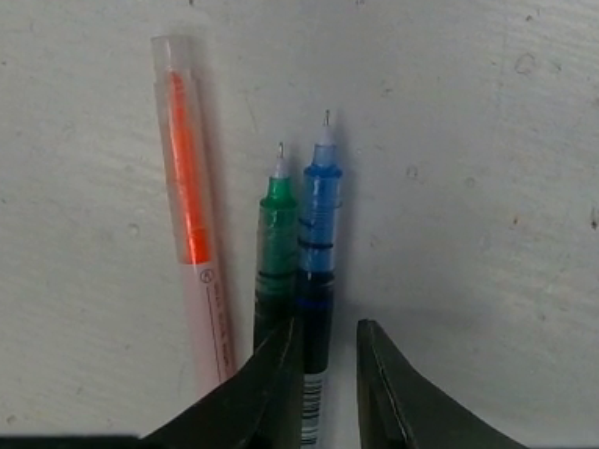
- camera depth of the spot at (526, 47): 130 mm
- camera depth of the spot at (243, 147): 149 mm
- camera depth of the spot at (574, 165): 136 mm
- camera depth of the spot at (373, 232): 150 mm
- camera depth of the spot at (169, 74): 141 mm
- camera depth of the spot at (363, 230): 150 mm
